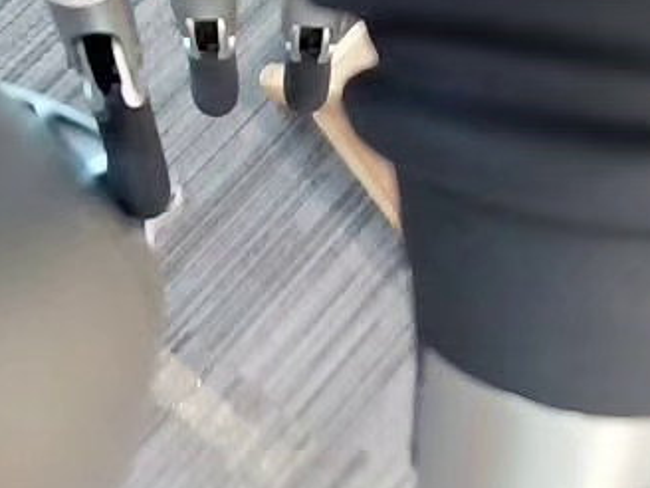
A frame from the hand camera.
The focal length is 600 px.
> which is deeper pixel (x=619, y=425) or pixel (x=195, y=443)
Pixel (x=195, y=443).
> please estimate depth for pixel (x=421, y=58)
5.7 centimeters.
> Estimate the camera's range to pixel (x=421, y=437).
9.3 centimeters.
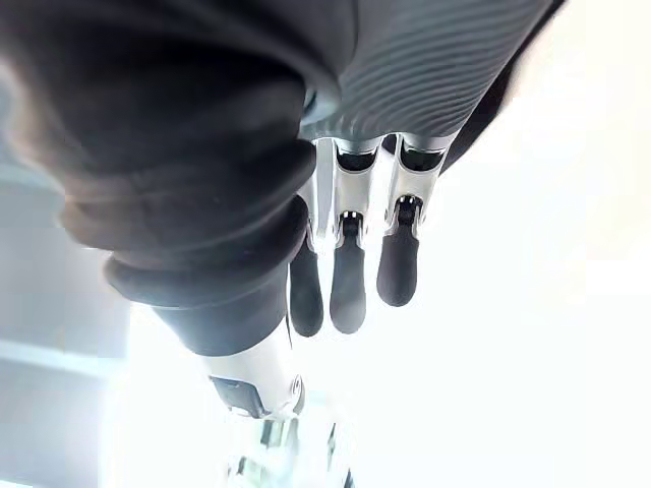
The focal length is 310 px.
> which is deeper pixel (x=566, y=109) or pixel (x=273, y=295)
Pixel (x=566, y=109).
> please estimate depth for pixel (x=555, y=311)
16.0 centimeters.
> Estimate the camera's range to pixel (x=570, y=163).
17.0 centimeters.
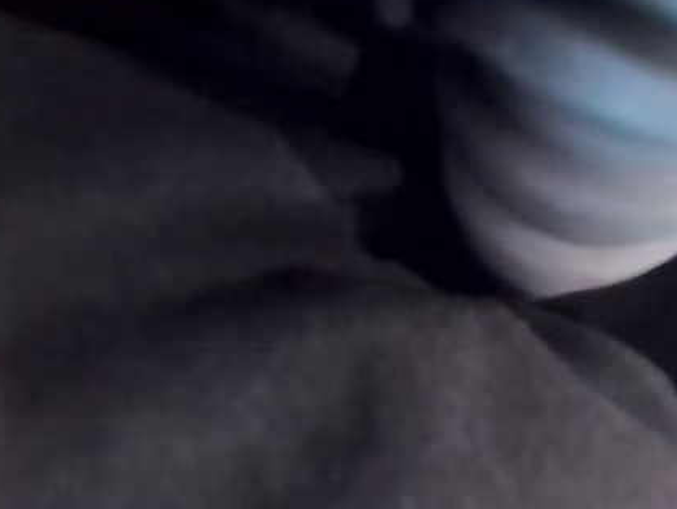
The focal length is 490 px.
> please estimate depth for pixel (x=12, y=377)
8.4 centimeters.
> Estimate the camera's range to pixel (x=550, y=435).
5.8 centimeters.
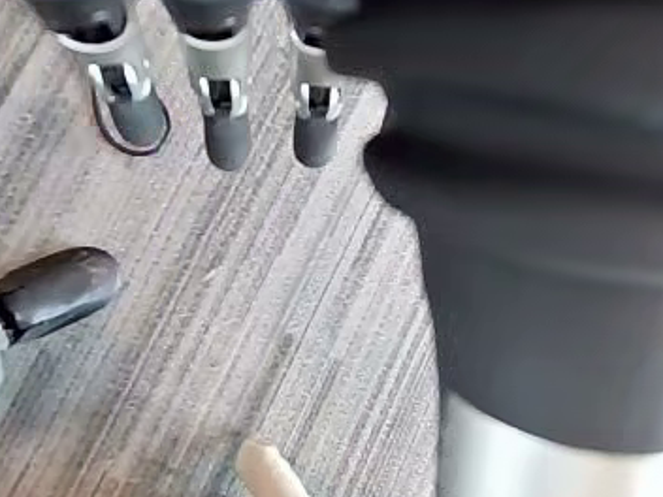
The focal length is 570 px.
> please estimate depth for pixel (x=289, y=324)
64.4 centimeters.
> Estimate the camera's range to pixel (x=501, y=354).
7.0 centimeters.
